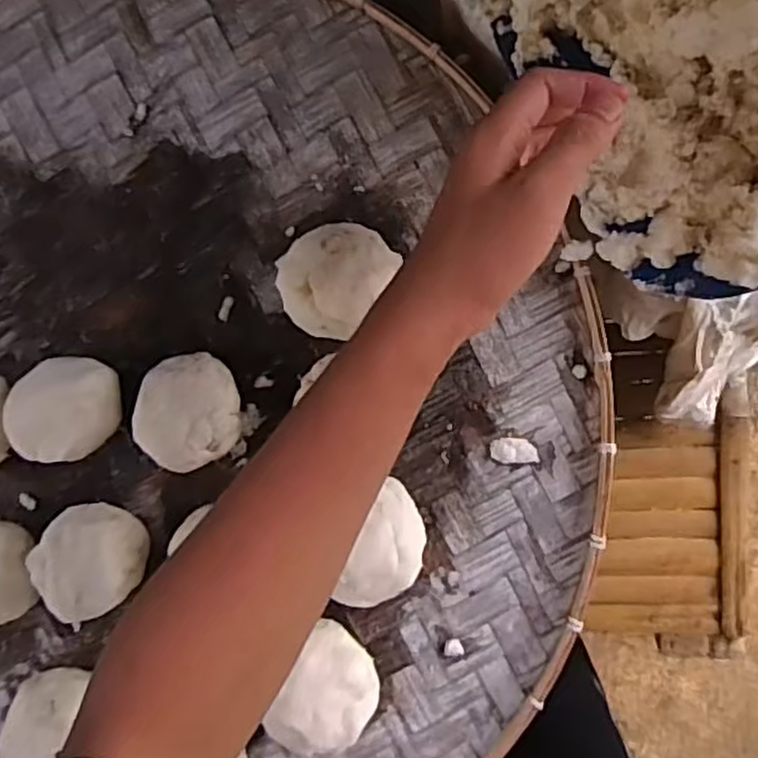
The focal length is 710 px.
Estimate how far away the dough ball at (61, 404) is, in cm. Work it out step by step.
Endpoints: (2, 410), (122, 410)
Actual size ≈ 8.9 cm
Size in pixels = 122 - 2 = 120 px
Depth = focal length * actual size / size in pixels = 710 * 8.9 / 120 = 52.7 cm
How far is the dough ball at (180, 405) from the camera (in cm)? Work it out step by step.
Endpoints: (185, 354), (185, 473)
Actual size ≈ 8.6 cm
Size in pixels = 473 - 354 = 119 px
Depth = focal length * actual size / size in pixels = 710 * 8.6 / 119 = 51.3 cm
